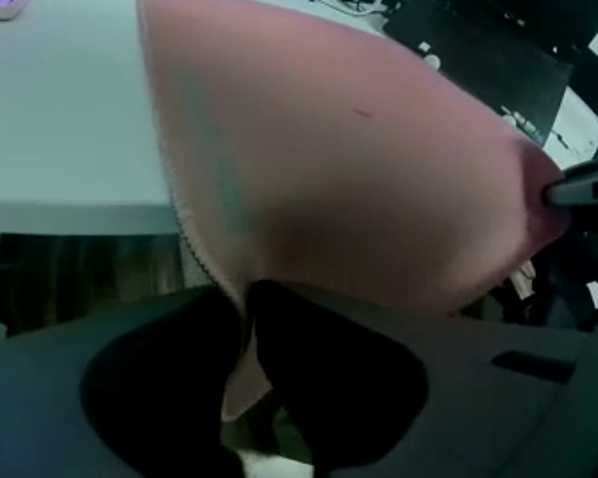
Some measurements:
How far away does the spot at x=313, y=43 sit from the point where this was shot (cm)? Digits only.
20.1

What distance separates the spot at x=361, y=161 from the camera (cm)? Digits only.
14.6

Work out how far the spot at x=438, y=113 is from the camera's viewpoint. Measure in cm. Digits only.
23.7

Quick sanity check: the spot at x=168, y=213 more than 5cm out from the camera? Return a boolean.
true

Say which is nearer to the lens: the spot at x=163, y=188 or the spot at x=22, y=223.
spot at x=22, y=223

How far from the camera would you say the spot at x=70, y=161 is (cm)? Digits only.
7.1

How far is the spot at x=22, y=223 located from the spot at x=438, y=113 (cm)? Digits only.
31.0

